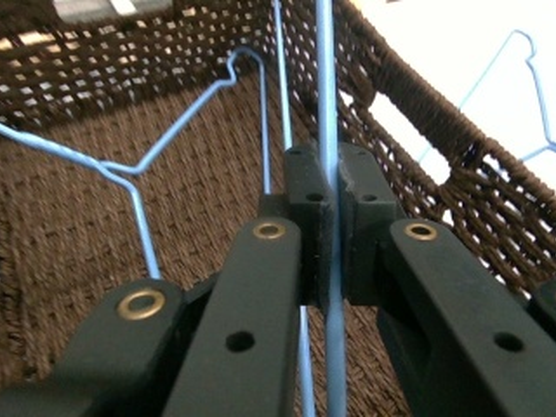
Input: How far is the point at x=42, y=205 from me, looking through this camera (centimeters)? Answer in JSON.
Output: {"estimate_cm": 26.3}
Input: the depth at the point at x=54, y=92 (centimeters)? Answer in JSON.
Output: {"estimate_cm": 29.2}
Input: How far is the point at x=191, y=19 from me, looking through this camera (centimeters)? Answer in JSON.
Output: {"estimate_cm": 31.1}
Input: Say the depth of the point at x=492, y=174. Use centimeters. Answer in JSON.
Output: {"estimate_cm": 20.2}
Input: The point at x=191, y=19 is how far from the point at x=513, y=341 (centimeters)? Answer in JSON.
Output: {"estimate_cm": 32.8}
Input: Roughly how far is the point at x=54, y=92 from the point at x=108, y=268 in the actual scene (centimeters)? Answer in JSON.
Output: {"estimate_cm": 14.7}
